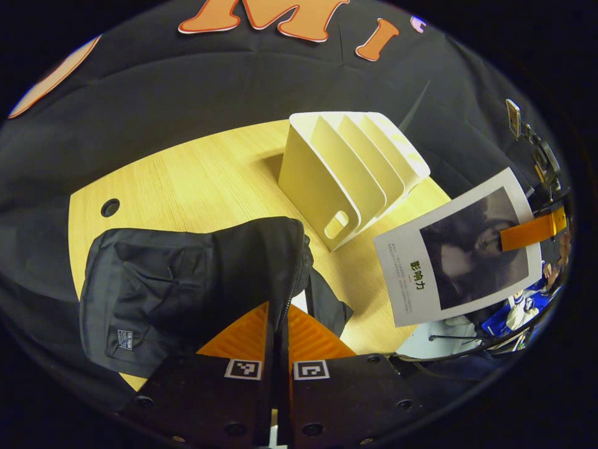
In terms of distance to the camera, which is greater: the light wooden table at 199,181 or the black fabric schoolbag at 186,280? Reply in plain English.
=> The light wooden table is the more distant one.
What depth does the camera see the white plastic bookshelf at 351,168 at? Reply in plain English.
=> It's 0.378 metres away.
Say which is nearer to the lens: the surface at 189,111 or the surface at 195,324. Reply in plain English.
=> Going with the surface at 195,324.
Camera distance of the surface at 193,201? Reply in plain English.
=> It's about 0.394 metres away.
